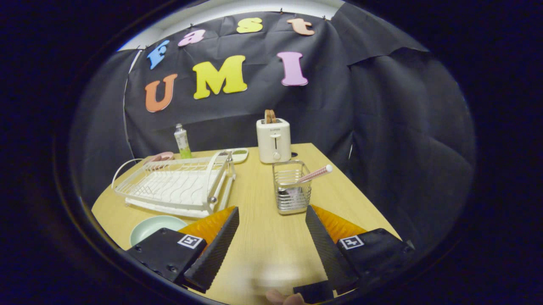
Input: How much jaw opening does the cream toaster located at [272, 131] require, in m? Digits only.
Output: 0.118
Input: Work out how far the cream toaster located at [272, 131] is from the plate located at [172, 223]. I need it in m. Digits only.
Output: 0.438
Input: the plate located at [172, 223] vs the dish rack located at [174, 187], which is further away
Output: dish rack
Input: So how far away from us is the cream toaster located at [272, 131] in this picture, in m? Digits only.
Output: 0.468
